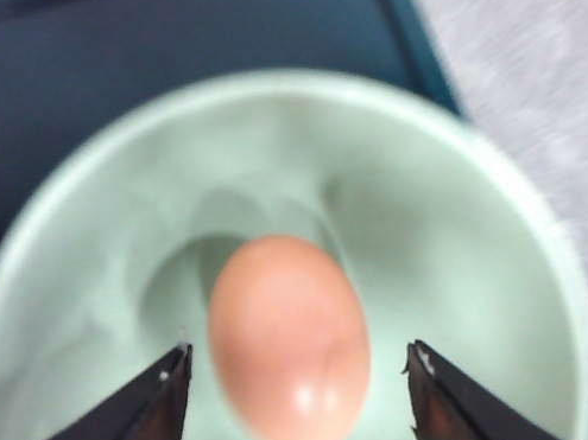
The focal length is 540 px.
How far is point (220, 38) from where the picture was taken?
0.185 m

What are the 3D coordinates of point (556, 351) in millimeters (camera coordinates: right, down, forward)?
(63, 32, 128)

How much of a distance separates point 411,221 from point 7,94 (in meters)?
0.132

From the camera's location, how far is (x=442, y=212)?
0.147 meters

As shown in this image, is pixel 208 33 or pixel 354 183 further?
pixel 208 33

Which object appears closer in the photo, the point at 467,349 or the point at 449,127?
the point at 449,127

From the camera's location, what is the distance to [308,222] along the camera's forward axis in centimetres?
17.3

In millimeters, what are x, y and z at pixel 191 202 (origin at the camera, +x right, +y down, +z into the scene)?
(-30, -5, 160)

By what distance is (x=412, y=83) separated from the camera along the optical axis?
190 mm

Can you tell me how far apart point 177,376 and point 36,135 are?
0.339 feet

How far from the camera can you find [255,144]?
5.71 inches

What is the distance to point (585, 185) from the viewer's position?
197mm

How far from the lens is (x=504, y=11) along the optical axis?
202mm

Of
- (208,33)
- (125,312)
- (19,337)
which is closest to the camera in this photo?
(19,337)

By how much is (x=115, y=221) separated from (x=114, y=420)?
63mm

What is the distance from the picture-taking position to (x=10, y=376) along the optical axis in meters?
0.115

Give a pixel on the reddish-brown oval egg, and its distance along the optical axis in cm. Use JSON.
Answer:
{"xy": [290, 343], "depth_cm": 13.7}

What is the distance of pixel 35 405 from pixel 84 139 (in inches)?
3.36
